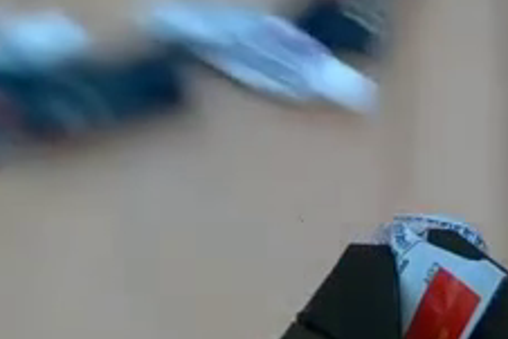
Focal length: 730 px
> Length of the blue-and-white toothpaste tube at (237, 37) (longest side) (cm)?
10.5 centimeters
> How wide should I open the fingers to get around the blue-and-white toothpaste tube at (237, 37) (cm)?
3.3 centimeters
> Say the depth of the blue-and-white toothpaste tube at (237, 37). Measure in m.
0.316 meters
